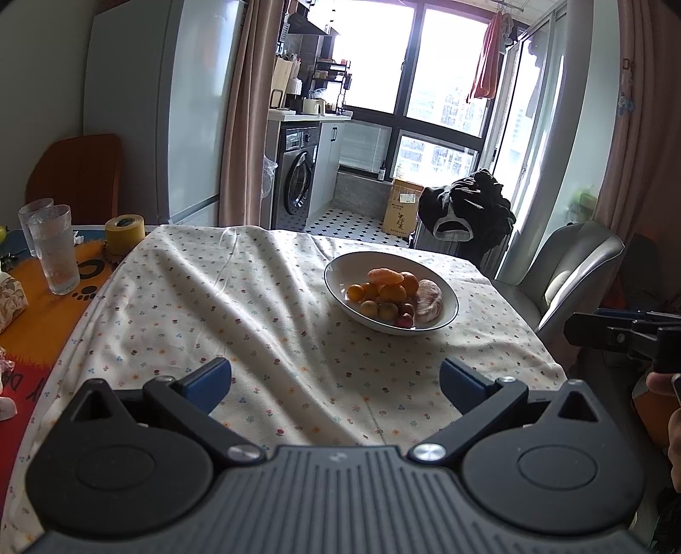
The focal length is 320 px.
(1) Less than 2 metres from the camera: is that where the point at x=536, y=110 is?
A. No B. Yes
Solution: B
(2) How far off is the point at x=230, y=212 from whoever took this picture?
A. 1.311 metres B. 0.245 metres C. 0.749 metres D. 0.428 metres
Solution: A
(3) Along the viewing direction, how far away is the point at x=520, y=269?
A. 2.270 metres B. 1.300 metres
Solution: B
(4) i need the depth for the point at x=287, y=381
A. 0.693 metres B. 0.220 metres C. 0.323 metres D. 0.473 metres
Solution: C
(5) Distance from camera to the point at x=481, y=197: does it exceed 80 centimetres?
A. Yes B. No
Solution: A
